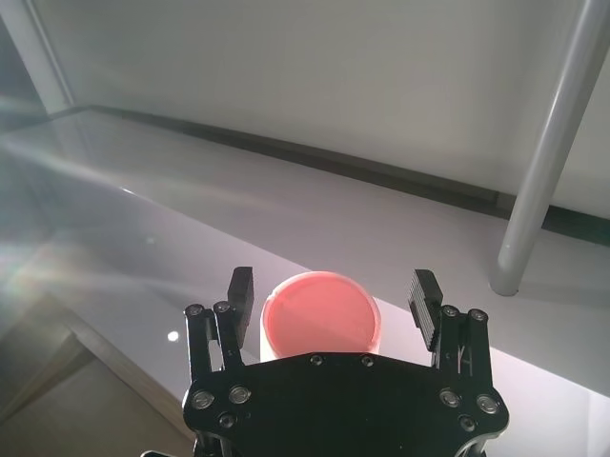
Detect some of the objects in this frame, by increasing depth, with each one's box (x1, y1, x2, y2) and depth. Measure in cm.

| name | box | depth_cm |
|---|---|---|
| pink round lid container | [262, 271, 380, 358] | 16.2 |
| grey metal pole | [490, 0, 610, 296] | 44.9 |

